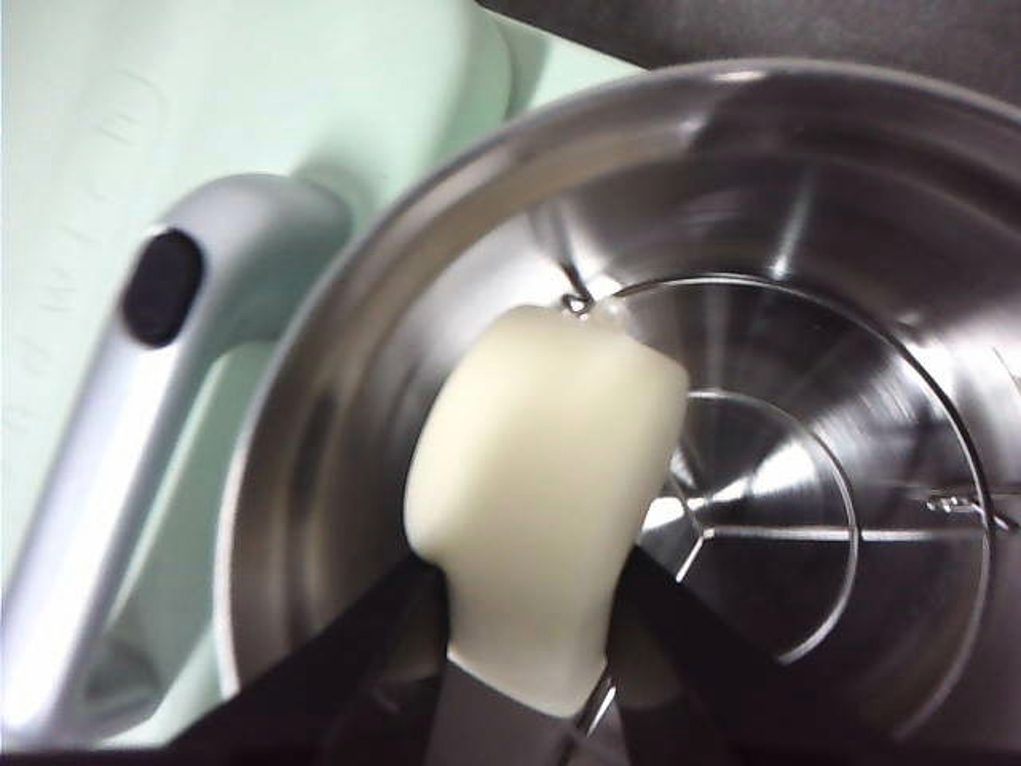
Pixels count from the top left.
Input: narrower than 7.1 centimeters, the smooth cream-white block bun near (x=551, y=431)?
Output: Yes.
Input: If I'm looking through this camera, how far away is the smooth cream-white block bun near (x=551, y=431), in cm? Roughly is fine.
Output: 10 centimeters.
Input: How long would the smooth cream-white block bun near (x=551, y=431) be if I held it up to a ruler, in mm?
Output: 58 millimeters.
